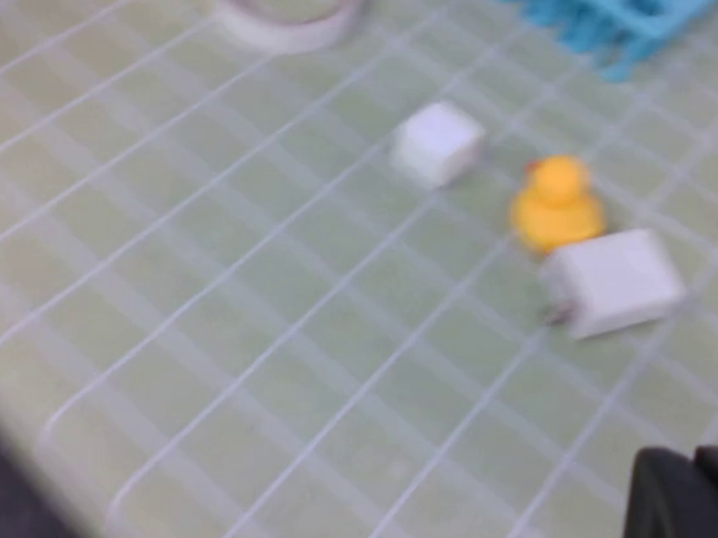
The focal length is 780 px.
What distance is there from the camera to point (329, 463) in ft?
1.214

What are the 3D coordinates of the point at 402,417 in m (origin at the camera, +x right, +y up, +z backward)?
(0.022, -0.074, -0.386)

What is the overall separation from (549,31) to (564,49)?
20mm

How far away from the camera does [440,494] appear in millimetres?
367

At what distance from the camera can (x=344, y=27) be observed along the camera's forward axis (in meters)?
0.529

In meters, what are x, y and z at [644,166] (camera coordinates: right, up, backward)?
(0.179, 0.065, -0.493)

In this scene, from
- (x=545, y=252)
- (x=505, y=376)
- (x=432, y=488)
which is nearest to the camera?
(x=432, y=488)

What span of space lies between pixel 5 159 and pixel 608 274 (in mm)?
338

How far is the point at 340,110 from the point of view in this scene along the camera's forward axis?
495 millimetres

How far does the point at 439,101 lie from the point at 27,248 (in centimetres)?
24.4

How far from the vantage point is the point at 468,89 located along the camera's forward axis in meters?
0.517

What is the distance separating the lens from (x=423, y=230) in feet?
1.478

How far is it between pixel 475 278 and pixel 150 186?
0.191m

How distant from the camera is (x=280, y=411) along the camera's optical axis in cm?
38.2

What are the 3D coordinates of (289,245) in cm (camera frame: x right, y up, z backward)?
(-3.9, 1.3, -43.6)

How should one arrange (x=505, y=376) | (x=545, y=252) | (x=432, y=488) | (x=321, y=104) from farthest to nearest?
(x=321, y=104) > (x=545, y=252) > (x=505, y=376) > (x=432, y=488)

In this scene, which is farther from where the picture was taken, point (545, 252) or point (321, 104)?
point (321, 104)

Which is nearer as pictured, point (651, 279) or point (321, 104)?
point (651, 279)

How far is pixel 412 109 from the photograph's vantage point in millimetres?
502

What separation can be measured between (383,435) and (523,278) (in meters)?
0.125

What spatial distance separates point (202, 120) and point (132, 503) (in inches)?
9.11

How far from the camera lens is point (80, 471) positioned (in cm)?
36.7

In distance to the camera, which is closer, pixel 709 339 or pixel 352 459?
pixel 352 459
